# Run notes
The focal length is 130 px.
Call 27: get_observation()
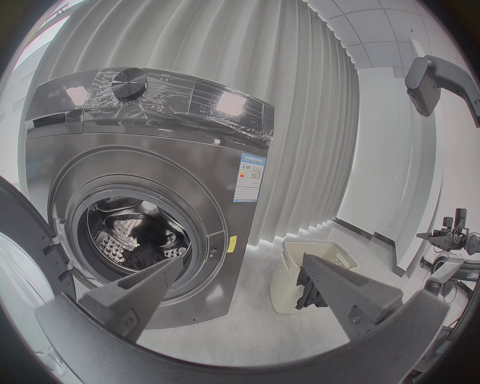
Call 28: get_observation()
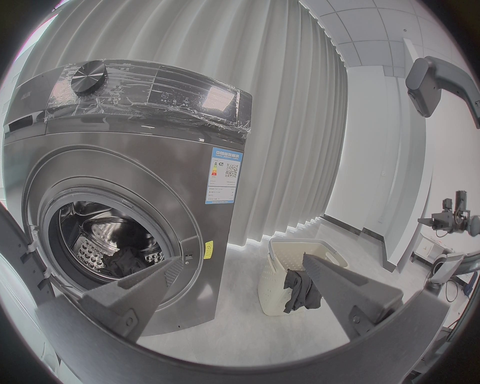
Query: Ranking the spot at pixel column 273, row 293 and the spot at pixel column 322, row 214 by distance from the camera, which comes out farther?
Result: spot at pixel column 322, row 214
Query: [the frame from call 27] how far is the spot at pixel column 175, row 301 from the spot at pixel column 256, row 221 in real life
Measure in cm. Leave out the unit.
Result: 77.5
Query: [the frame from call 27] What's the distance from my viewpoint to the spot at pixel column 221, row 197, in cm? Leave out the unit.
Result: 27.4
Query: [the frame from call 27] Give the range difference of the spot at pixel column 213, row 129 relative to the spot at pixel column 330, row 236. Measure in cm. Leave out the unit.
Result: -122.5
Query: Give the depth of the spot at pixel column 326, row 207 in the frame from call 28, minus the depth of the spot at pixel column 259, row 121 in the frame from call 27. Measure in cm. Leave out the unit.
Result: 174.6
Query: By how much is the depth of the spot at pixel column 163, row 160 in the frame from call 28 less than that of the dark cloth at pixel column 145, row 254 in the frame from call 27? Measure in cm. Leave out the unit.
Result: 23.9
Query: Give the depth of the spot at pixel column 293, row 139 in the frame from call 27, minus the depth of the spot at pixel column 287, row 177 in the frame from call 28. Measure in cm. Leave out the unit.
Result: -18.3
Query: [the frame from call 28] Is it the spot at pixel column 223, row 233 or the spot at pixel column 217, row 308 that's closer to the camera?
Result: spot at pixel column 223, row 233
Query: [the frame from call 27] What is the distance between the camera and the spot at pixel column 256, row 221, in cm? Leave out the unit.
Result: 99.7
